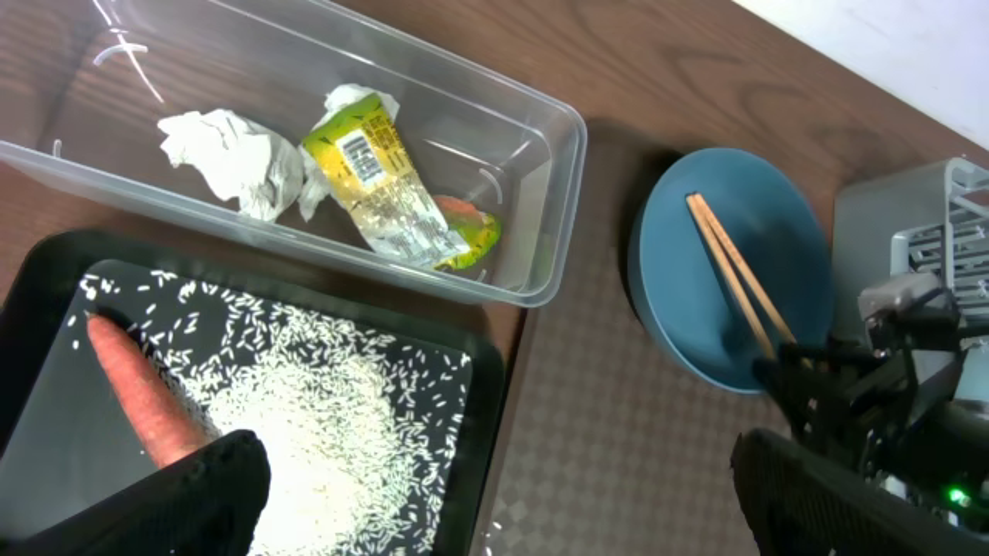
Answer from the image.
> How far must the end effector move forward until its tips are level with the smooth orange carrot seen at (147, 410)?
Roughly 14.8 cm.
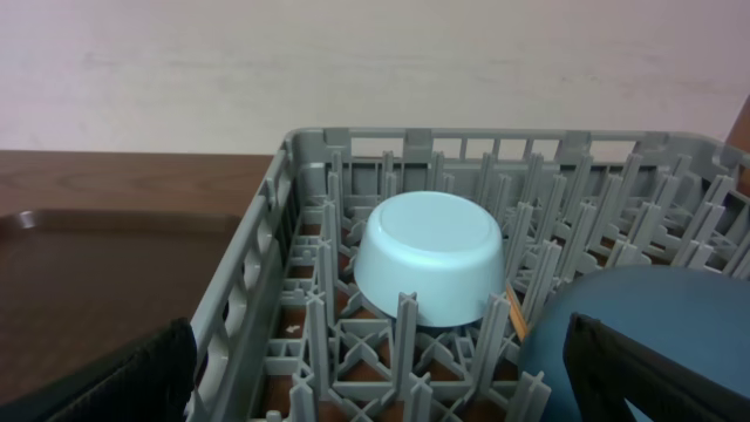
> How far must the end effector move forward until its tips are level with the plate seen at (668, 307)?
Roughly 9.4 cm.
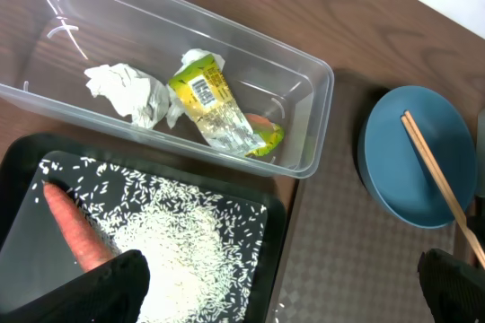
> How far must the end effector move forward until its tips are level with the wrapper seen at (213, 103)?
Roughly 24.0 cm.
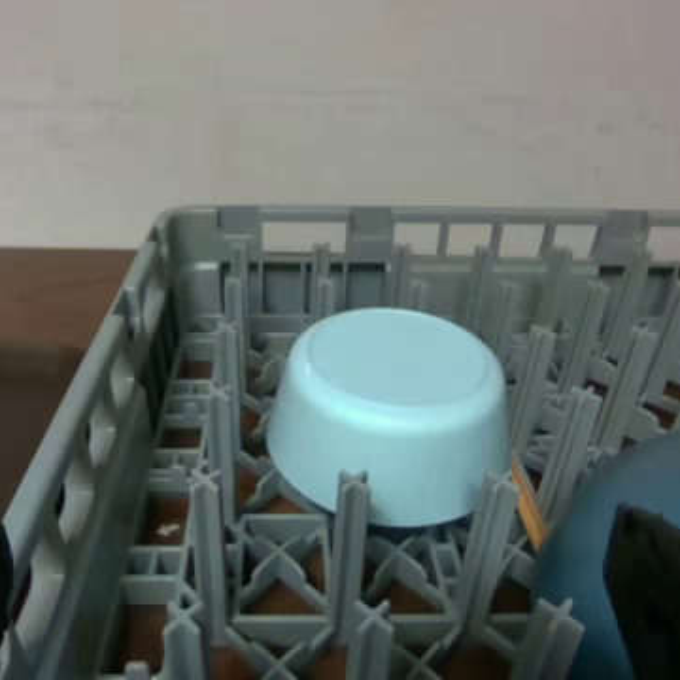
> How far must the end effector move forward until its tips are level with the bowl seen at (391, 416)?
Roughly 13.6 cm.
